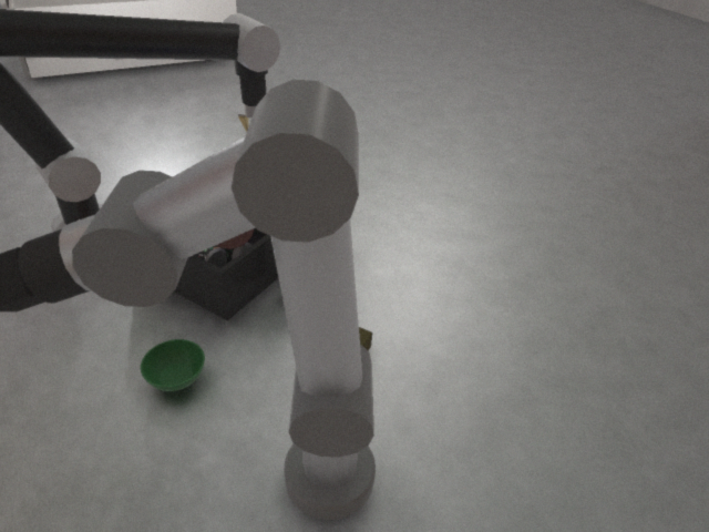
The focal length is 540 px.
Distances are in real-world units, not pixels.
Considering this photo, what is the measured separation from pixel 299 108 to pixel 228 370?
25.12 inches

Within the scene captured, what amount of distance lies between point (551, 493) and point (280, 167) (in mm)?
676

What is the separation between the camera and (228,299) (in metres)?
1.038

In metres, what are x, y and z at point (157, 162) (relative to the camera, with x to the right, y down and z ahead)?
(-0.560, -0.295, 1.534)

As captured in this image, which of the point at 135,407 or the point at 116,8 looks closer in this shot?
the point at 135,407

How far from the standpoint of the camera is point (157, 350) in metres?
0.953

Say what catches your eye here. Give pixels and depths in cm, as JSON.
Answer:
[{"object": "bowl", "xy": [173, 365], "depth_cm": 96.4}]

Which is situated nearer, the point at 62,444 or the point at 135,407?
the point at 62,444

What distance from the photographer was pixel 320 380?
24.16 inches

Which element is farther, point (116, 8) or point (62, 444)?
point (116, 8)

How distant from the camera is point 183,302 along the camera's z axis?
109.7 centimetres

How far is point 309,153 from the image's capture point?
416 millimetres

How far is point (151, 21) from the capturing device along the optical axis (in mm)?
1104

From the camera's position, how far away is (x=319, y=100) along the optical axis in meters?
0.462

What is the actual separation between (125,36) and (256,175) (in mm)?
833

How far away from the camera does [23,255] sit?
0.561 meters

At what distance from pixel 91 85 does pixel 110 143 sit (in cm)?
48.6

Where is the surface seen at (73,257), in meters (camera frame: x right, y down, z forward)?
(-0.277, -0.008, 0.531)
